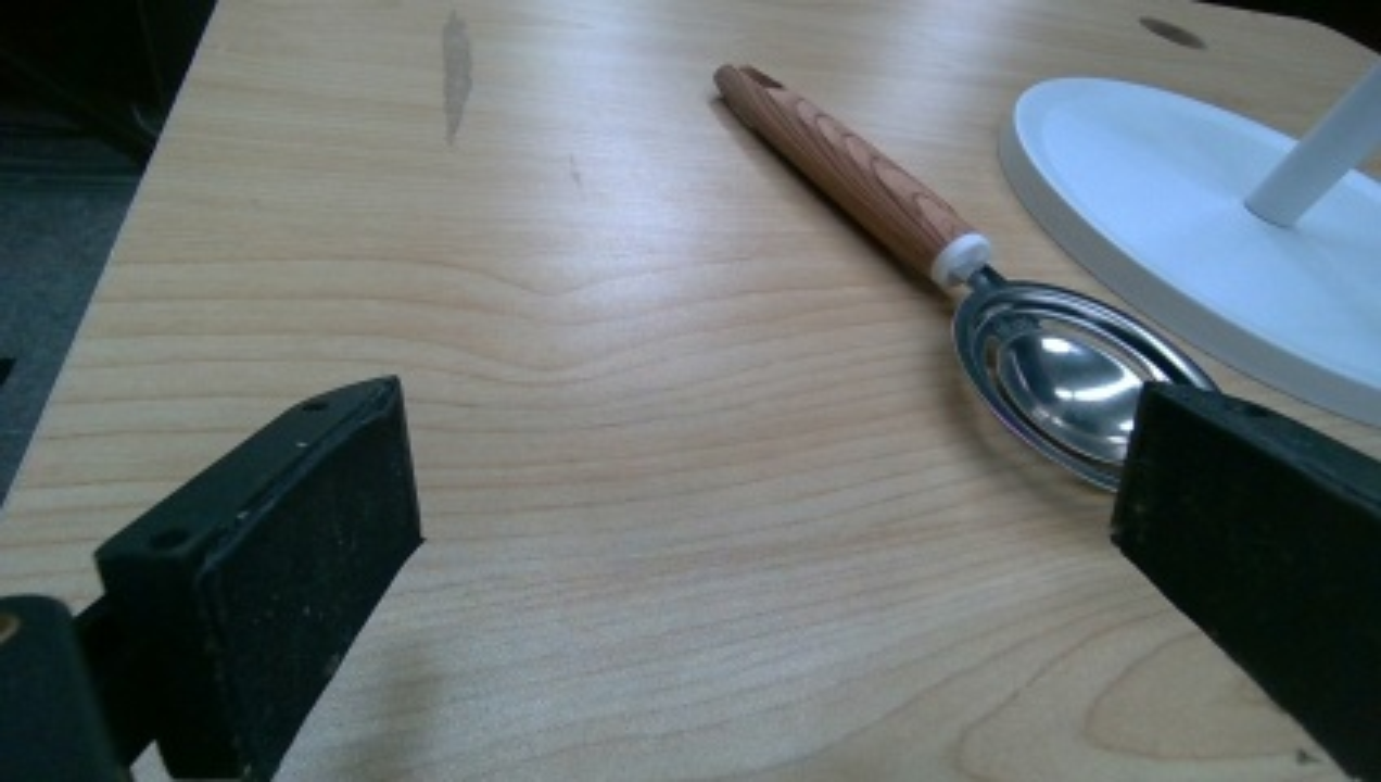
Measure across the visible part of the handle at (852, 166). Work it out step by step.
Physical span ~ 2.0 cm
Endpoints: (829, 193), (872, 144)
Span in the image = sqrt((872 - 829)**2 + (193 - 144)**2) = 65 px
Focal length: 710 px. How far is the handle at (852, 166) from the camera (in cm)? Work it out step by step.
Distance = focal length * physical span / span in the image = 710 * 2.0 / 65 = 21.8 cm
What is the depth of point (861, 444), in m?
0.160
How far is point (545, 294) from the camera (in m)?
0.171
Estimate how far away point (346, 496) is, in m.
0.075
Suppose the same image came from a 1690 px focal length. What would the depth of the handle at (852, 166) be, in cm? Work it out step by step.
Distance = focal length * physical span / span in the image = 1690 * 2.0 / 65 = 52.0 cm
